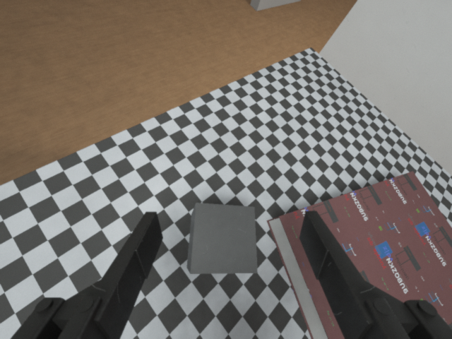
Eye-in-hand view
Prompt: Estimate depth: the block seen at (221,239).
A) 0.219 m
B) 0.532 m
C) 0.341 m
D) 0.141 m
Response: D

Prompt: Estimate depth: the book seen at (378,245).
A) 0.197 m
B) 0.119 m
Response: A

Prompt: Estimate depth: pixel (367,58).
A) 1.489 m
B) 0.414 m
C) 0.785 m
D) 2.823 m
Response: B

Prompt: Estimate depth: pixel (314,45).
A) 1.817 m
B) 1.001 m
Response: A

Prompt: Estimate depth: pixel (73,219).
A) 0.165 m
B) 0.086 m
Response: A

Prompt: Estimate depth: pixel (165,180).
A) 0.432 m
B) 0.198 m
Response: B

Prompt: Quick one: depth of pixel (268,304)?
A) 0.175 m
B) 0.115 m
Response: A

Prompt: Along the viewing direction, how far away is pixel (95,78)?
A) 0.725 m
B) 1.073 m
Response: B

